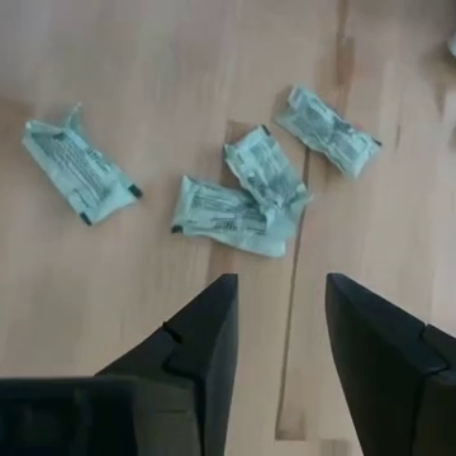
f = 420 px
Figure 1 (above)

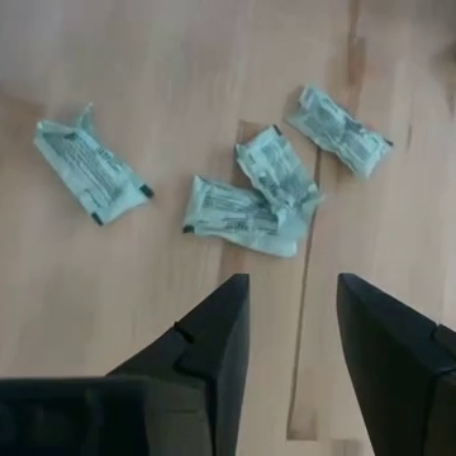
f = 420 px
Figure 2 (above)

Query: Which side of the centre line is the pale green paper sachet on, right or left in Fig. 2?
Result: right
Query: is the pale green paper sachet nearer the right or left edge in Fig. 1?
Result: right
